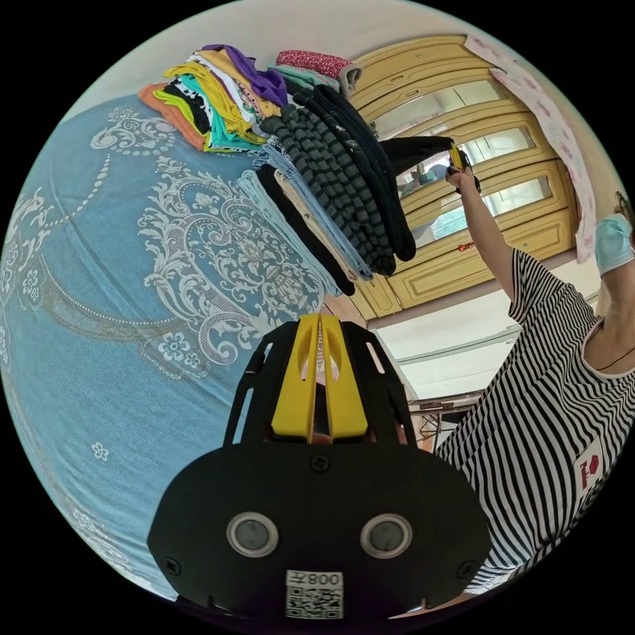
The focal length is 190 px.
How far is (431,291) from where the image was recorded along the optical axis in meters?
2.021

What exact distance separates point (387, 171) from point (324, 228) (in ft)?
0.927

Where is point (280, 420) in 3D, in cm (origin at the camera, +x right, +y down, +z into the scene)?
(-1.5, 3.6, 6.4)

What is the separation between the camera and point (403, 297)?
89.92 inches

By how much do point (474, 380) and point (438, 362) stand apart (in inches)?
39.07

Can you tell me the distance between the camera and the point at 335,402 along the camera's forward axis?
7.1 cm

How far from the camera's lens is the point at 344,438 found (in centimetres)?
6.1

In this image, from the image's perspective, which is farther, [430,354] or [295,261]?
[430,354]

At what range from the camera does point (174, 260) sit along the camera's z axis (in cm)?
34.5

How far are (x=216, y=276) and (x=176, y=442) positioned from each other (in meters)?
0.395

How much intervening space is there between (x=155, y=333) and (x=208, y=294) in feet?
0.516

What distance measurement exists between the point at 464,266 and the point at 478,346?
4.235ft

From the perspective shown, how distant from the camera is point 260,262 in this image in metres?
0.546

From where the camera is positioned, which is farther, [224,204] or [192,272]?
[224,204]

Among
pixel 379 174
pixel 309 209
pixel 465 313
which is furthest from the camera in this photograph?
pixel 465 313

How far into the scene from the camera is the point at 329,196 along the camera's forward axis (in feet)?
1.639

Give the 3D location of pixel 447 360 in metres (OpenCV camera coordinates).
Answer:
(2.062, 0.598, 2.588)

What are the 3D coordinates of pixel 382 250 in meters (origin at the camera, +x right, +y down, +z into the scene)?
(0.214, -0.252, 0.597)

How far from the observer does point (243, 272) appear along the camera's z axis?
1.606ft

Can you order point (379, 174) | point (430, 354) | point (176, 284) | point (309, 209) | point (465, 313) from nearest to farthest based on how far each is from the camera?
point (176, 284), point (379, 174), point (309, 209), point (465, 313), point (430, 354)

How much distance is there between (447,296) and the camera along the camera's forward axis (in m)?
1.955

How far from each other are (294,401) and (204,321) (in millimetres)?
405

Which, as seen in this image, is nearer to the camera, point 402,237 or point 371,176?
point 371,176
